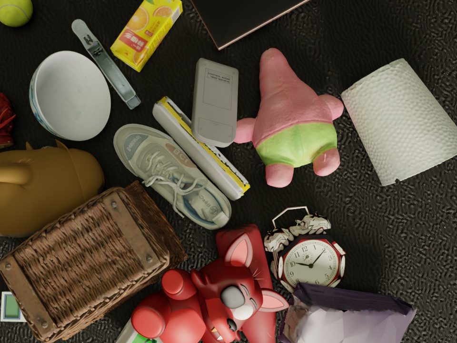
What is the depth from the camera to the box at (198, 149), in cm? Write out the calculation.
Edge pixels: (156, 102), (243, 195)
Real size across the line of sight: about 21.1 cm
Size in pixels = sqrt((243 - 156)^2 + (195 - 102)^2) = 127 px
Focal length: about 440 px
Depth = focal length * real size / size in pixels = 440 * 21.1 / 127 = 73.1 cm
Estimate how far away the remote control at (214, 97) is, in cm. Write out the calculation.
Edge pixels: (218, 63), (211, 145)
Real size across the line of sight: about 13.6 cm
Size in pixels = sqrt((218 - 211)^2 + (145 - 63)^2) = 82 px
Depth = focal length * real size / size in pixels = 440 * 13.6 / 82 = 73.0 cm
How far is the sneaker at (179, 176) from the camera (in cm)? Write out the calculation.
Edge pixels: (122, 126), (222, 227)
Real size across the line of sight: about 23.3 cm
Size in pixels = sqrt((222 - 122)^2 + (227 - 126)^2) = 142 px
Depth = focal length * real size / size in pixels = 440 * 23.3 / 142 = 72.2 cm
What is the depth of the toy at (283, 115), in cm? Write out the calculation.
Edge pixels: (274, 48), (275, 187)
Real size across the line of sight: about 22.7 cm
Size in pixels = sqrt((275 - 274)^2 + (187 - 48)^2) = 139 px
Depth = focal length * real size / size in pixels = 440 * 22.7 / 139 = 71.9 cm
